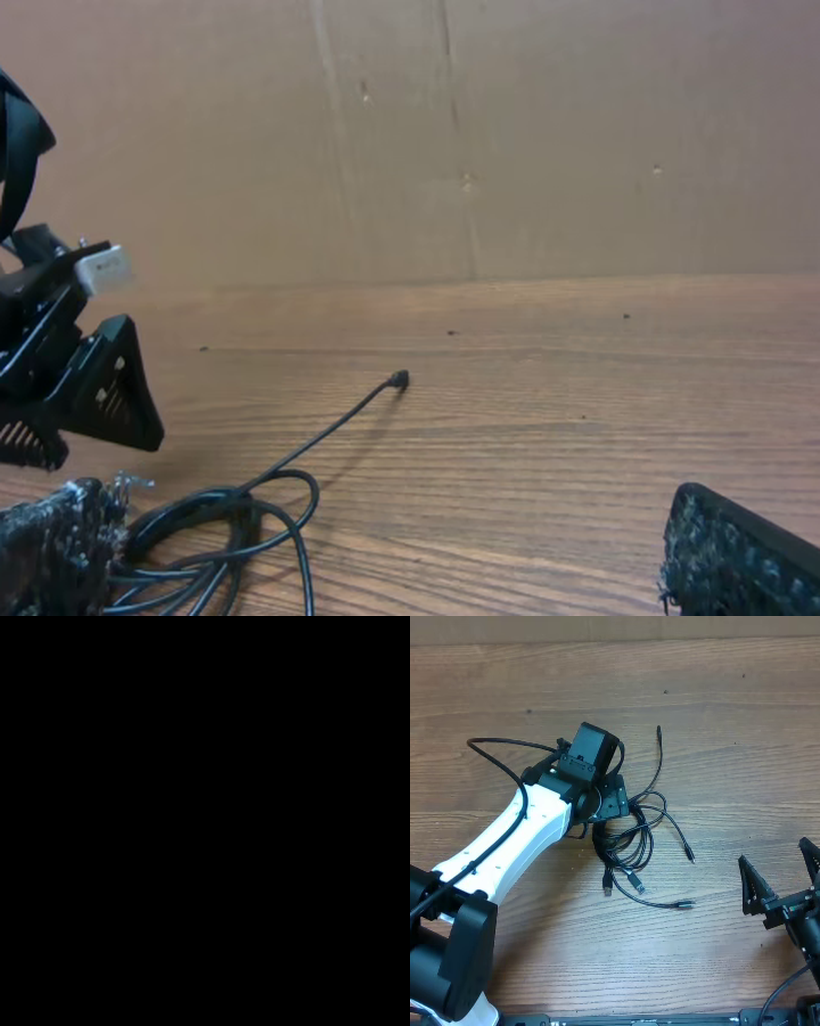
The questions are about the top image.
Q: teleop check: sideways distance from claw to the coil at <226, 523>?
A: left 11.6 centimetres
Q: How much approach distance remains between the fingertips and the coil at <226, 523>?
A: 19.8 centimetres
